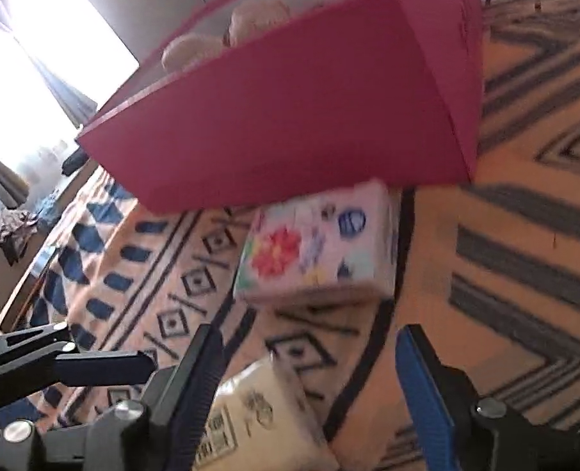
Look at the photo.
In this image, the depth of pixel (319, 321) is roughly 0.18 meters.
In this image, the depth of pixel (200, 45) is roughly 0.30 meters.
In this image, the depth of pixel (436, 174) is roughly 0.18 meters.
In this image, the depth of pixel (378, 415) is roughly 0.14 meters.
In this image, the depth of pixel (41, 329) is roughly 0.19 meters.
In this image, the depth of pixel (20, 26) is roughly 1.81 meters.
